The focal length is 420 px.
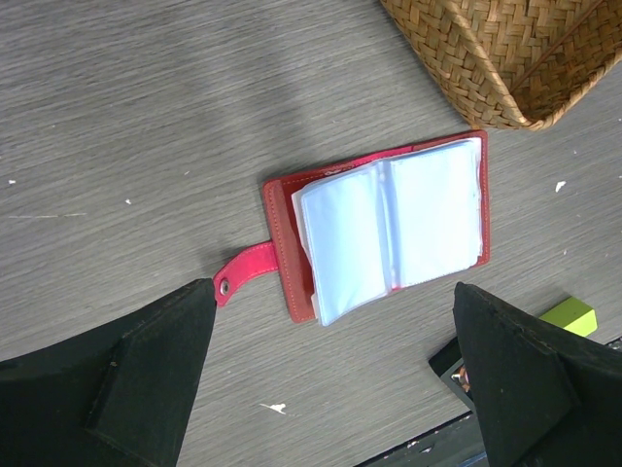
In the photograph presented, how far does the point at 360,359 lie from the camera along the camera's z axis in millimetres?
331

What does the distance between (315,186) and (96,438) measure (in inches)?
7.19

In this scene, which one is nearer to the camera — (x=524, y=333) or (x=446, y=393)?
(x=524, y=333)

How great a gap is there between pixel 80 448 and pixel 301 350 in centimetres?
24.7

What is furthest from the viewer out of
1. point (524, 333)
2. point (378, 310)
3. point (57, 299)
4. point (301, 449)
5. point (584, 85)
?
point (301, 449)

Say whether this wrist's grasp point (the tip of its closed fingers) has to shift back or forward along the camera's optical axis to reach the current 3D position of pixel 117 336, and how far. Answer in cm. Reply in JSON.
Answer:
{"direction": "back", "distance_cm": 5.5}

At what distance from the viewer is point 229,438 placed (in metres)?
0.327

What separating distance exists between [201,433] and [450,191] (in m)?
0.254

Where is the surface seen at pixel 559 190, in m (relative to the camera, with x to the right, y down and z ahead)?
(0.197, -0.034, 0.319)

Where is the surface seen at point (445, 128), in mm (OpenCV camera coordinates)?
(91, -70, 278)

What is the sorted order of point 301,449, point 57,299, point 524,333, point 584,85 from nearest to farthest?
1. point 524,333
2. point 584,85
3. point 57,299
4. point 301,449

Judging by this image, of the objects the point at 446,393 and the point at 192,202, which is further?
the point at 446,393

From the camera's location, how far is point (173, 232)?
260 millimetres

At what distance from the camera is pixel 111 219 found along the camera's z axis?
249mm

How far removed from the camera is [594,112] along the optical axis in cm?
30.1

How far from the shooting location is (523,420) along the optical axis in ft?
0.292

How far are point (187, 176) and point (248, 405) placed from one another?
17.9 centimetres

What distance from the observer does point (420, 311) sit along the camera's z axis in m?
0.328

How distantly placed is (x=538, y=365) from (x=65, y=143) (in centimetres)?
24.2

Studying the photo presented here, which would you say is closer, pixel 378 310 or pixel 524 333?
pixel 524 333

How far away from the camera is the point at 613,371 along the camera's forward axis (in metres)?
0.063

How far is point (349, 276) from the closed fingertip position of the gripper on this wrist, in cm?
12.7

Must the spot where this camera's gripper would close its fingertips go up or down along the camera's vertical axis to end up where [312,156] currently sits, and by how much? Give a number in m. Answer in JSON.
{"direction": "up", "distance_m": 0.067}

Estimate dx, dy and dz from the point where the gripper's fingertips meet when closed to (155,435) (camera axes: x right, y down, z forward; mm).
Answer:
(-45, 30, -46)

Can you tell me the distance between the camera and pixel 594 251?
13.86 inches

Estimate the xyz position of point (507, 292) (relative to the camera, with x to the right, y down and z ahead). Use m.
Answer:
(0.167, 0.050, 0.344)

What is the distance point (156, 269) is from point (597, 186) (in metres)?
0.341
